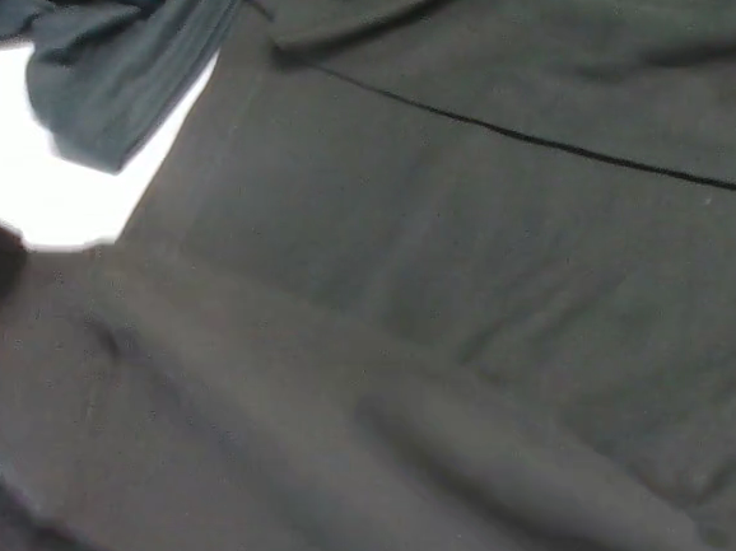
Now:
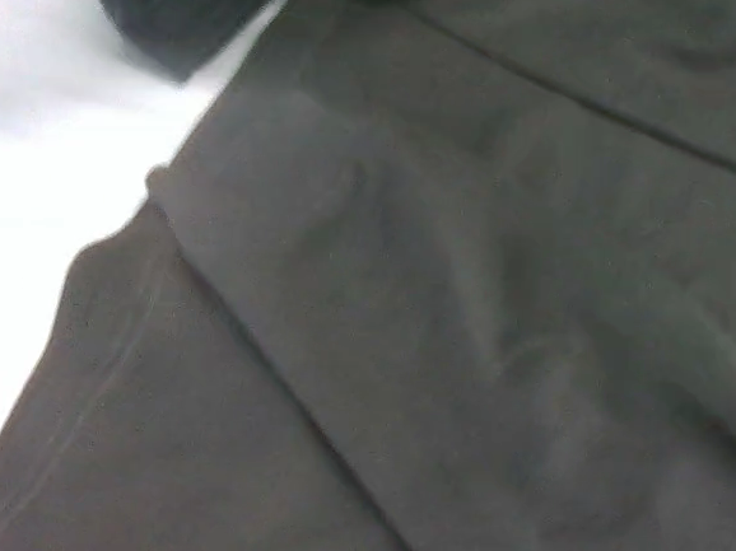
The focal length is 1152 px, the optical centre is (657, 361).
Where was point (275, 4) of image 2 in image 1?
[199, 82]
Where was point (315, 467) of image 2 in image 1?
[282, 508]
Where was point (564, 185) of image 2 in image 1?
[489, 209]
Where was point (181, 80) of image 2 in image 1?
[116, 166]
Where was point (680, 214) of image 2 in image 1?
[602, 220]
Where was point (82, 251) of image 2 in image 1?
hidden
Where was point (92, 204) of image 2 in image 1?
hidden
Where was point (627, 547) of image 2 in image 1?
[587, 537]
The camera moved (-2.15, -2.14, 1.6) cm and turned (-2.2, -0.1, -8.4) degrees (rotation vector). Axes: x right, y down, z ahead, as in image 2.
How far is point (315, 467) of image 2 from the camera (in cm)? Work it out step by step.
Match in image 1: (282, 508)
Lens distortion: small
Without the rotation = (282, 508) rotated by (2.2, 0.1, 8.4) degrees = (271, 407)
Parallax in y = 407 - 467 = -60 px
Pixels from centre = 407 - 361 = 46 px
Depth = (focal length * move down - pixels from centre * move ahead) / parallax = (1152 * (-2.14) - 46 * 1.6) / (-60) = (-2465.28 - 73.6) / (-60) = -2538.88 / (-60) = 42.3 cm
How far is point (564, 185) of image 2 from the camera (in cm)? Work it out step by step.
Match in image 1: (489, 209)
Lens distortion: small
Without the rotation = (489, 209) rotated by (2.2, 0.1, 8.4) degrees = (517, 141)
Parallax in x = 517 - 564 = -47 px
Pixels from centre = 517 - 657 = -140 px
Depth = (focal length * move right - pixels from centre * move ahead) / parallax = (1152 * (-2.15) - (-140) * 1.6) / (-47) = (-2476.8 - (-224)) / (-47) = -2252.8 / (-47) = 47.9 cm
